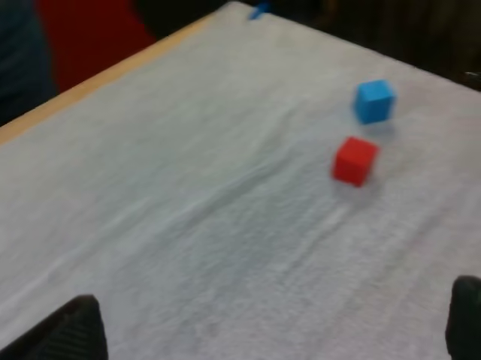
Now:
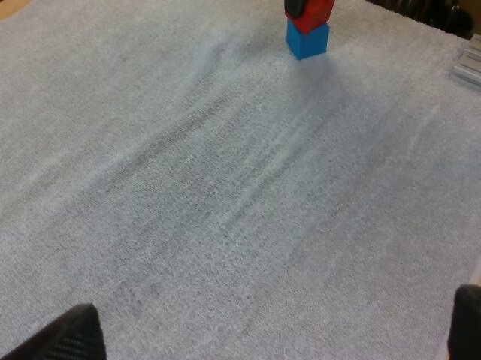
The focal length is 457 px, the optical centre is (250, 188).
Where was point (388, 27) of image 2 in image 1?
[450, 96]
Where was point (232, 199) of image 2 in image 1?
[290, 250]
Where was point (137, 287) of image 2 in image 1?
[198, 325]
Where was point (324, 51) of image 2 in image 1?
[387, 118]
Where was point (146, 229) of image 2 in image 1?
[210, 273]
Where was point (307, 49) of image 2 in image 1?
[371, 115]
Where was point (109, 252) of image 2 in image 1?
[175, 291]
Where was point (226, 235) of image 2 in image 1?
[283, 283]
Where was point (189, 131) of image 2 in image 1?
[255, 186]
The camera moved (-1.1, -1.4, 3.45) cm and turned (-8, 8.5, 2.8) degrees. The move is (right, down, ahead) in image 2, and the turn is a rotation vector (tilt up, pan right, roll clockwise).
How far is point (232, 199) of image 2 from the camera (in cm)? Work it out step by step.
Same point in image 1: (290, 250)
Lens distortion: small
Corrected for the turn = (290, 250) rotated by (8, -8.5, -2.8) degrees = (223, 185)
Shift in y = 185 - 199 = -14 px
Pixels from centre = 185 - 188 = -3 px
Depth = (focal length * move down - pixels from centre * move ahead) / shift = (457 * (-1.4) - (-3) * 3.45) / (-14) = (-639.8 - (-10.35)) / (-14) = -629.45 / (-14) = 45.0 cm
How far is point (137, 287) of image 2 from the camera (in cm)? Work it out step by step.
Same point in image 1: (198, 325)
Lens distortion: small
Corrected for the turn = (198, 325) rotated by (8, -8.5, -2.8) degrees = (136, 264)
Shift in y = 264 - 287 = -23 px
Pixels from centre = 264 - 188 = 76 px
Depth = (focal length * move down - pixels from centre * move ahead) / shift = (457 * (-1.4) - 76 * 3.45) / (-23) = (-639.8 - 262.2) / (-23) = -902 / (-23) = 39.2 cm
